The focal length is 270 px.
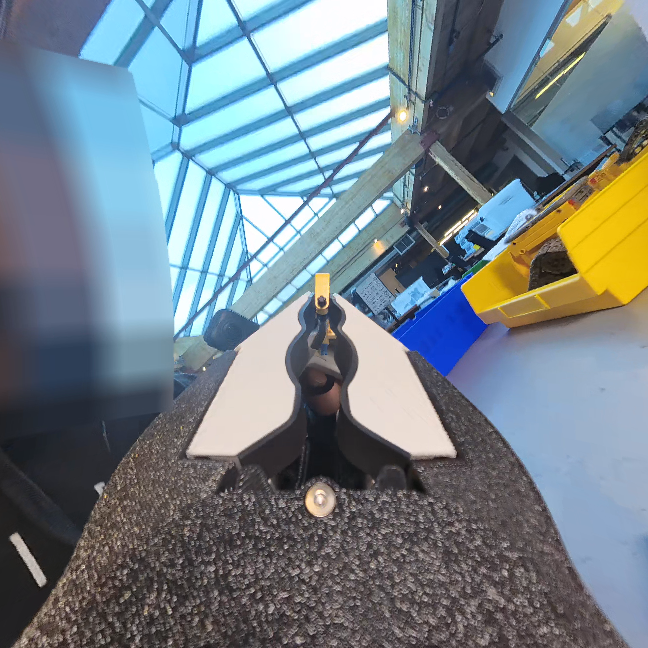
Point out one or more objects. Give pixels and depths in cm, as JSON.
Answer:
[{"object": "blue bin", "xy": [441, 333], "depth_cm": 50.1}]

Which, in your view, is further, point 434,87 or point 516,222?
point 434,87

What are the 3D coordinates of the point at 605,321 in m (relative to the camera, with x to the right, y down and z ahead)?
(0.281, -0.002, 0.272)

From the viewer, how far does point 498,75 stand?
443.0 cm

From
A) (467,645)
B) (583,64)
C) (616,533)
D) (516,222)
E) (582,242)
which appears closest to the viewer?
(467,645)

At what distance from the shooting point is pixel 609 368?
214 millimetres

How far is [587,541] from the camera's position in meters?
0.13

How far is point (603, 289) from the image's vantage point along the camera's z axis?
269mm

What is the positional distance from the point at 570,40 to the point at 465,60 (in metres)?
1.31

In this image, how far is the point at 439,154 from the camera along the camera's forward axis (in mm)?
4800

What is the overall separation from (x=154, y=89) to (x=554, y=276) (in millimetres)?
5009

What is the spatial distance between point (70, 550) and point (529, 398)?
0.36 meters

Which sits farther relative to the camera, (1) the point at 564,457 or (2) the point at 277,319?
(1) the point at 564,457

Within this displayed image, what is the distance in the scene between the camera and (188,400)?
0.08 metres

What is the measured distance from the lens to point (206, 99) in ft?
13.45

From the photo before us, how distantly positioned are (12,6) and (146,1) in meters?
2.67

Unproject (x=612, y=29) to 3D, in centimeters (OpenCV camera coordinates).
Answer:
(339.4, -345.7, 319.6)

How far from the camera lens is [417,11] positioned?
3283 mm
